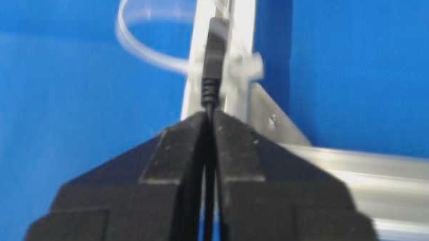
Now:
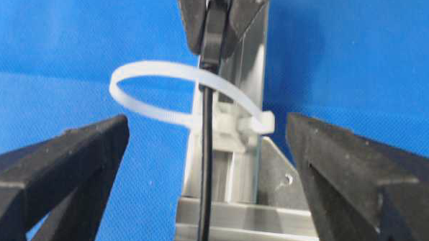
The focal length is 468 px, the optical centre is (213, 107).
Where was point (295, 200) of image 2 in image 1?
[281, 137]
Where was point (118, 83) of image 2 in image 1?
[122, 42]
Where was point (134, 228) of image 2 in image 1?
hidden
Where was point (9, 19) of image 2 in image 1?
out of view
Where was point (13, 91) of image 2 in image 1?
[26, 47]
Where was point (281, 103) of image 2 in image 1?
[271, 62]
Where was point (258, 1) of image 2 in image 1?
moved
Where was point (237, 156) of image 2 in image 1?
[230, 96]
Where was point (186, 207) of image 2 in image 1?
hidden
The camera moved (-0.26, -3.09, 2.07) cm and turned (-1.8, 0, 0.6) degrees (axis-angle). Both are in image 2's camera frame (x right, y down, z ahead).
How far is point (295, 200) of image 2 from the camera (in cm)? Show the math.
Same point in image 1: (281, 137)
Lens distortion: small
With the camera's turn undone = (281, 137) rotated by (1.8, 0, -0.6) degrees = (281, 122)
Disparity in y = 122 − 200 = -78 px
Pixels from centre = 122 − 107 = 15 px
Depth = (focal length × move down − pixels from centre × move ahead) / disparity = (468 × (-3.09) − 15 × 2.07) / (-78) = (-1446.12 − 31.05) / (-78) = -1477.17 / (-78) = 18.9 cm
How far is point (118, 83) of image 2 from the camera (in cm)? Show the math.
Same point in image 1: (122, 42)
Lens distortion: small
With the camera's turn undone = (122, 42) rotated by (1.8, 0, -0.6) degrees = (121, 28)
Disparity in y = 28 − 83 = -55 px
Pixels from centre = 28 − 107 = -79 px
Depth = (focal length × move down − pixels from centre × move ahead) / disparity = (468 × (-3.09) − (-79) × 2.07) / (-55) = (-1446.12 − (-163.53)) / (-55) = -1282.59 / (-55) = 23.3 cm
